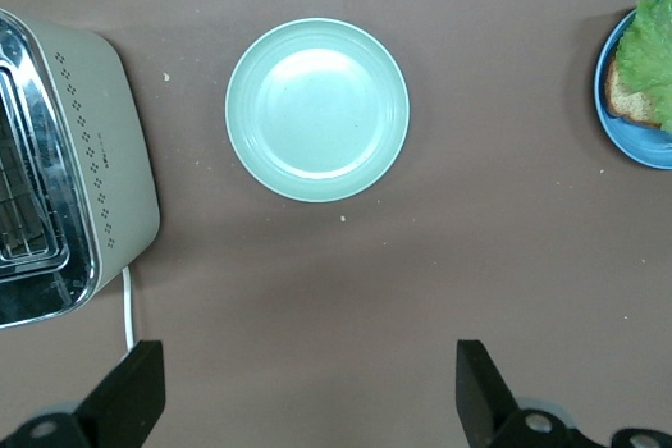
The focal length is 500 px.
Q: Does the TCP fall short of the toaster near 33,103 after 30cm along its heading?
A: no
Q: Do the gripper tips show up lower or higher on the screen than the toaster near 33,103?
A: lower
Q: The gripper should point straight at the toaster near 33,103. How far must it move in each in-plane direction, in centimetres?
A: 22.2cm to the left, then 8.9cm up
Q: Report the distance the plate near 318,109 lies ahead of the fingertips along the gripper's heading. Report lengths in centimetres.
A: 40.0cm
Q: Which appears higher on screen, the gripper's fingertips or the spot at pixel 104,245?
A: the spot at pixel 104,245
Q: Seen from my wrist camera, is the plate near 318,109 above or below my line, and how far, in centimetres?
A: 8.7cm up
